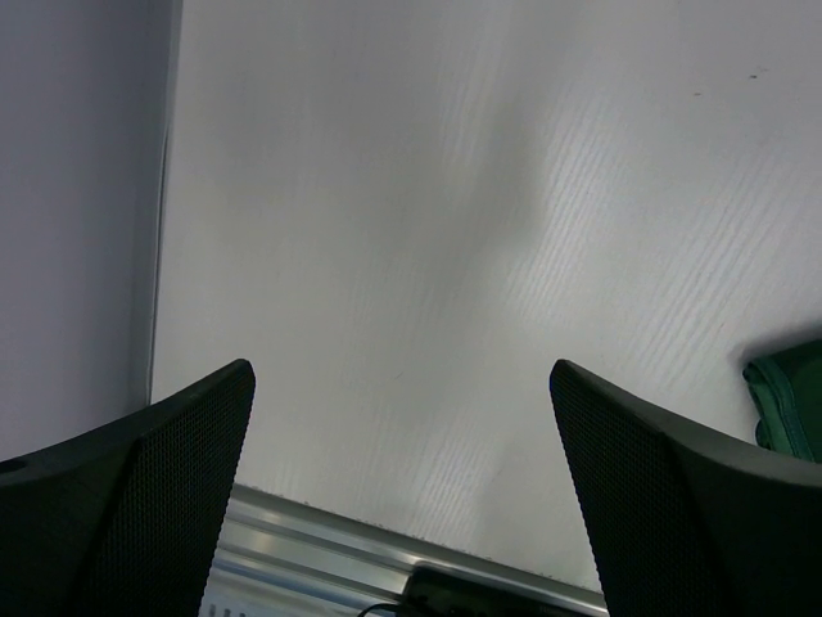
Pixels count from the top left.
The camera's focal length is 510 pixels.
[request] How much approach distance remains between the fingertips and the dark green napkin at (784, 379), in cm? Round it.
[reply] Around 4cm.
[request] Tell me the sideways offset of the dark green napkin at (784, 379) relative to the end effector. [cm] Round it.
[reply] Right by 17cm.
